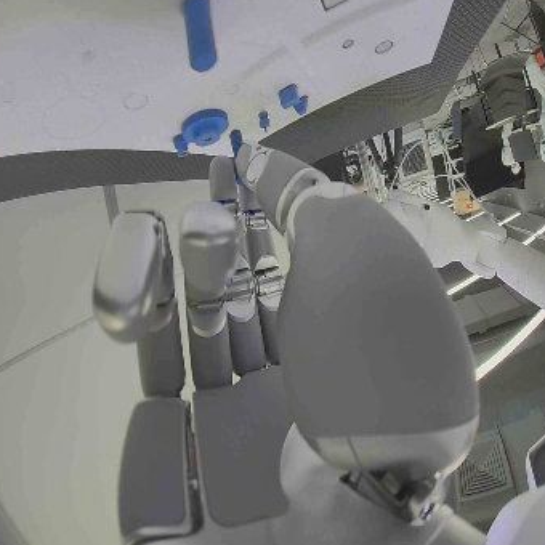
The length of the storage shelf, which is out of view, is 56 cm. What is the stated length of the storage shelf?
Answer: It is 56 cm.
distance from camera to the spot at [302, 8]? I need it in centimetres.
Answer: 11.3
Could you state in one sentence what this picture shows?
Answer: The picture shows a grey robotic hand beside a white surface on which several blue parts are placed.
Please estimate how far the spot at [412, 161] lies from the peg @ [201, 29]. I need it in centimetres.
Answer: 282.0
The peg @ [201, 29] closer than the spot at [412, 161]? (Y/N)
Answer: Y
I need to know which of the spot at [125, 92] and the spot at [238, 23] is farther from the camera.
Answer: spot at [125, 92]
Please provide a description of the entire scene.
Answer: A grey robotic hand with several jointed fingers occupies the centre of the view, near a white surface with a dark edge. Several blue objects rest on that surface, including a cylindrical piece, a round disc-like piece and some smaller parts. A cluttered indoor area with equipment is visible on the right.
